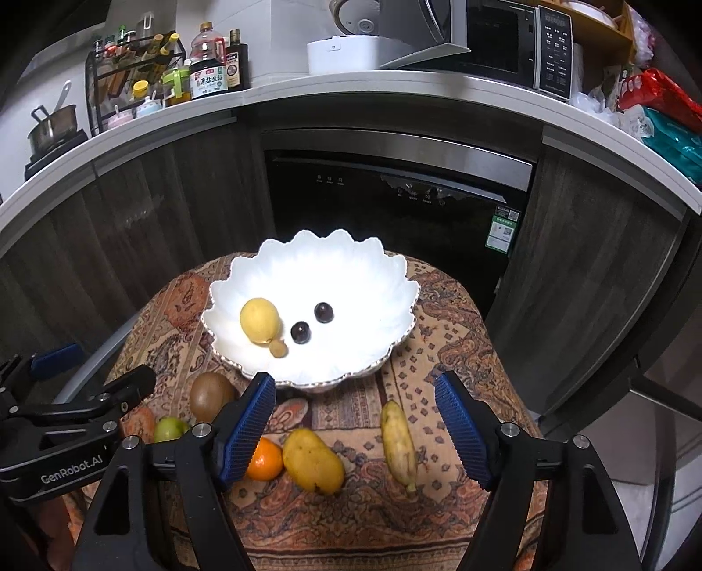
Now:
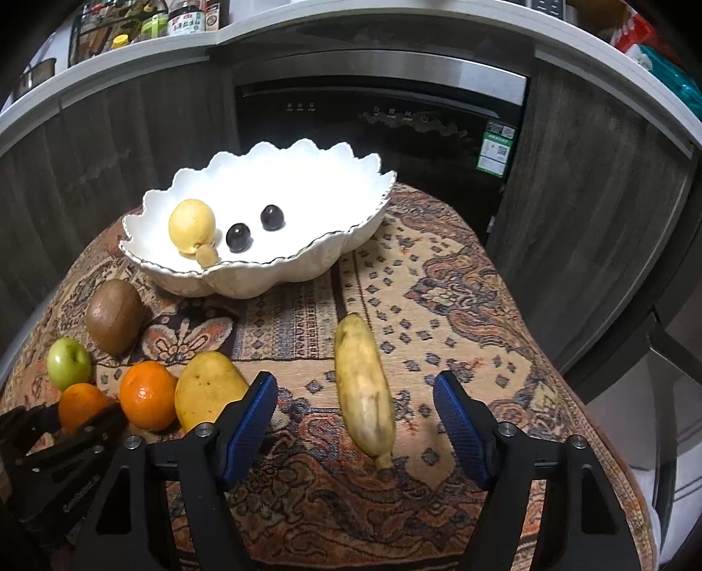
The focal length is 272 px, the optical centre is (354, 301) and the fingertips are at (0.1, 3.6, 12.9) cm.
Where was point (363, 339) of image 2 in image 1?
[400, 420]
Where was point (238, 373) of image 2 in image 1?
[322, 442]
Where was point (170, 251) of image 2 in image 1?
[244, 341]
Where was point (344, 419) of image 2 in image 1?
[388, 465]
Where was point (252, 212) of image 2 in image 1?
[306, 305]
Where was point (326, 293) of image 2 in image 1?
[371, 379]
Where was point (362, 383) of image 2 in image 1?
[399, 447]
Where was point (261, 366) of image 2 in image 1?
[333, 434]
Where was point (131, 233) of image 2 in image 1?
[213, 332]
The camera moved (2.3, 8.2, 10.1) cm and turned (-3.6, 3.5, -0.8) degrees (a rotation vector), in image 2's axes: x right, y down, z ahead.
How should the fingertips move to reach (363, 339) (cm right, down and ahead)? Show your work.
Same point in image 1: (400, 420)
Lens distortion: too large to triangulate
Depth ≈ 16.4 cm
Right of the camera = (x - centre x) × depth / focal length = (363 - 354) × 16.4 / 272 = 0.5 cm
Down from the camera = (y - centre y) × depth / focal length = (339 - 301) × 16.4 / 272 = 2.3 cm
Offset = (right, down, depth) - fingertips = (0.5, 2.3, 16.4) - (0.1, 3.6, 12.9) = (0.4, -1.3, 3.5) cm
Would the fingertips close on that exact spot? no
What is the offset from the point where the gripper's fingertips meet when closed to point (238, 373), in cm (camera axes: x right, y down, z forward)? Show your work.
Same point in image 1: (322, 442)
Lens distortion: too large to triangulate
Depth ≈ 15.2 cm
Right of the camera ≈ -7.2 cm
Down from the camera ≈ 4.4 cm
Offset = (right, down, depth) - fingertips = (-7.2, 4.4, 15.2) - (0.1, 3.6, 12.9) = (-7.3, 0.8, 2.3) cm
Would the fingertips close on that exact spot? no
